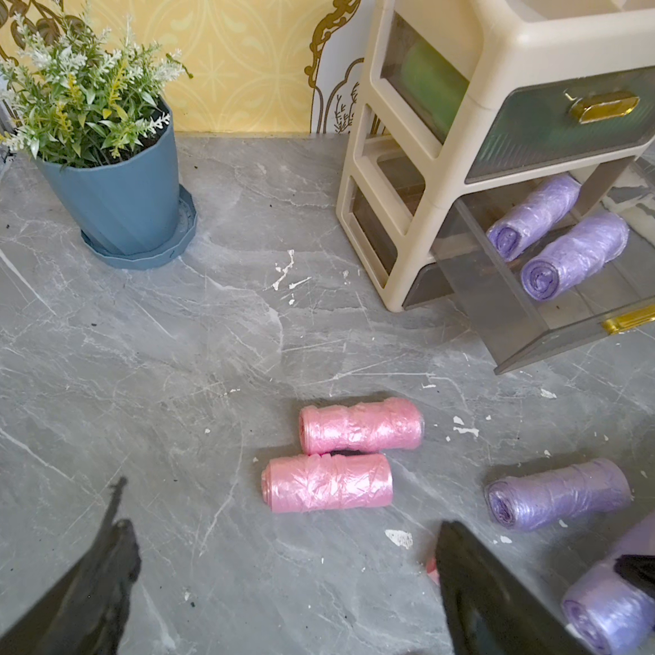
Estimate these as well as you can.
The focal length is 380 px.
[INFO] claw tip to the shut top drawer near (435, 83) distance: 0.308 metres.
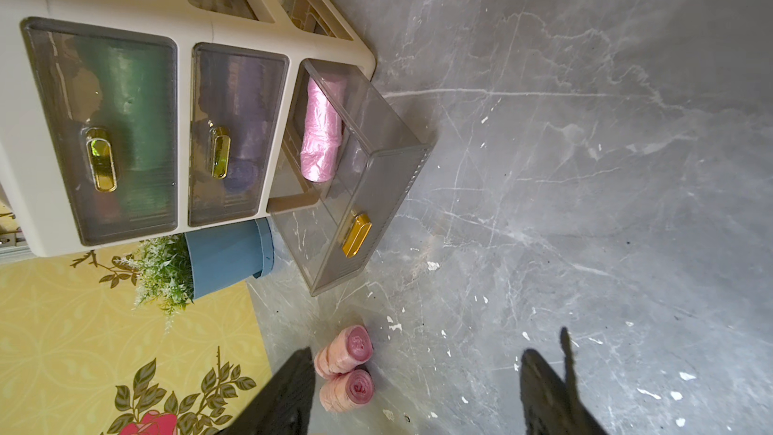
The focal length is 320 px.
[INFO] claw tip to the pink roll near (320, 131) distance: 0.272 metres.
